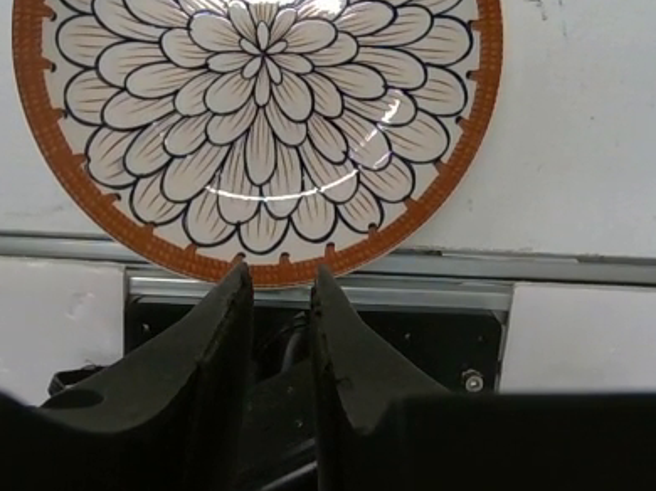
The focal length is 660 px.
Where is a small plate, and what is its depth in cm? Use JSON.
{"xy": [258, 15], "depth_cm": 29.7}
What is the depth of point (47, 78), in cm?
28.0
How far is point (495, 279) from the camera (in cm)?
35.7
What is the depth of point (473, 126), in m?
0.29
